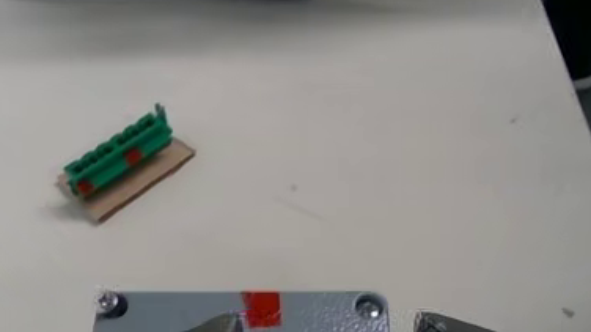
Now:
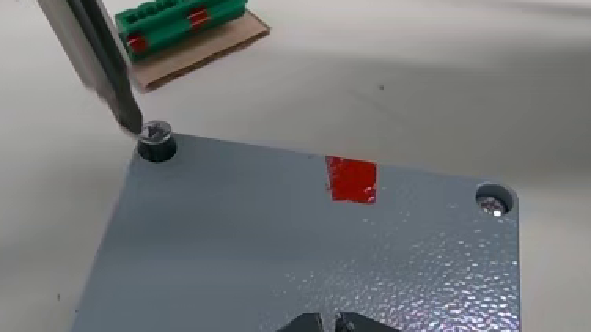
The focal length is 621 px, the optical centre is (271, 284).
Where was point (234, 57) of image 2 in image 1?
[169, 181]
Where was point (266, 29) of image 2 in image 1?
[192, 152]
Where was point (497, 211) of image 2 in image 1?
[374, 312]
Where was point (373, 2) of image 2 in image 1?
[280, 112]
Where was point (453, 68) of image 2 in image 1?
[353, 162]
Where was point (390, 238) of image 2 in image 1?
out of view
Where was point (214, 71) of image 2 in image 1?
[154, 197]
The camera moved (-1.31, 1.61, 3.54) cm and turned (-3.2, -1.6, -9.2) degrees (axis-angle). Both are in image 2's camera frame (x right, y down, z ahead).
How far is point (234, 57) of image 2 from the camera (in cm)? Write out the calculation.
Same point in image 1: (169, 181)
Lens distortion: small
Without the rotation = (169, 181) rotated by (3.2, 1.6, 9.2) degrees = (206, 132)
Parallax in y = 132 - 57 = 75 px
Pixels from centre = 132 - 284 = -152 px
Depth = (focal length * move down - pixels from centre * move ahead) / parallax = (621 * 1.61 - (-152) * 3.54) / 75 = (999.81 - (-538.08)) / 75 = 1537.89 / 75 = 20.5 cm
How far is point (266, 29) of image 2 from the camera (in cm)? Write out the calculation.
Same point in image 1: (192, 152)
Lens distortion: small
Without the rotation = (192, 152) rotated by (3.2, 1.6, 9.2) degrees = (234, 106)
Parallax in y = 106 - 29 = 77 px
Pixels from centre = 106 - 284 = -178 px
Depth = (focal length * move down - pixels from centre * move ahead) / parallax = (621 * 1.61 - (-178) * 3.54) / 77 = (999.81 - (-630.12)) / 77 = 1629.93 / 77 = 21.2 cm
